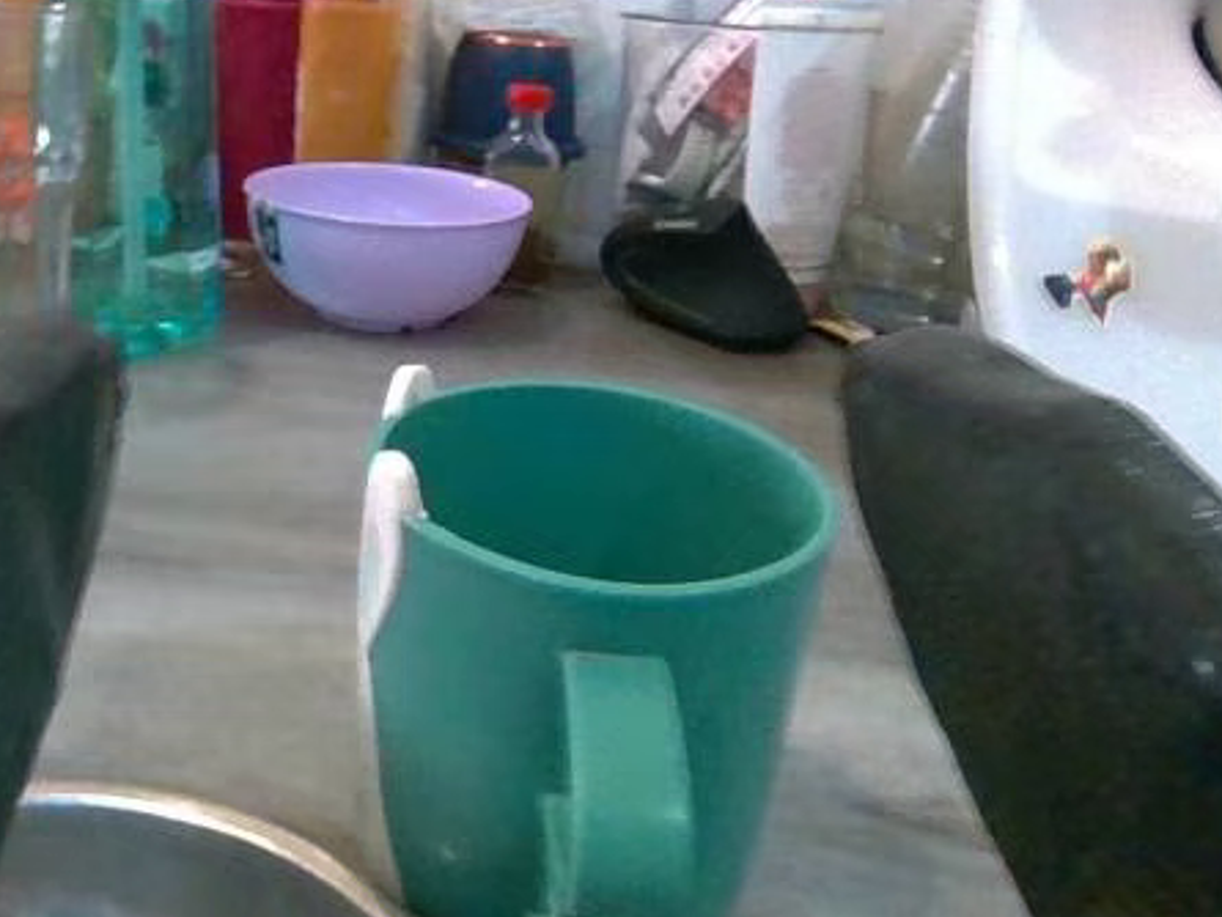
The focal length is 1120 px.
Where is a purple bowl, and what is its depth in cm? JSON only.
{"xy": [385, 245], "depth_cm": 50.0}
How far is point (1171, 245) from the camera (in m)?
0.376
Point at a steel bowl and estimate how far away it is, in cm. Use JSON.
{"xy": [130, 890], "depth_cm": 18.3}
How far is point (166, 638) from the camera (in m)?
0.290
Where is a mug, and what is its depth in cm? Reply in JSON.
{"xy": [619, 800], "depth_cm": 15.2}
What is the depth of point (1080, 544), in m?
0.067
